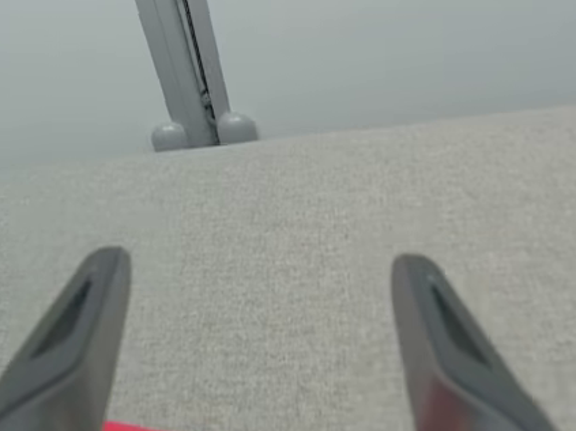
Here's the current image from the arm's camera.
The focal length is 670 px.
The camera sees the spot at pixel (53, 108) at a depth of 27 inches.
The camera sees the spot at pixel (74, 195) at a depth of 14 inches.
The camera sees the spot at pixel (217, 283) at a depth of 11 inches.
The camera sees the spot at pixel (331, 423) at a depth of 8 inches.
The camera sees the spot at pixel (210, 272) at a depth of 11 inches.
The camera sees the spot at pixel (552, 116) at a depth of 15 inches.
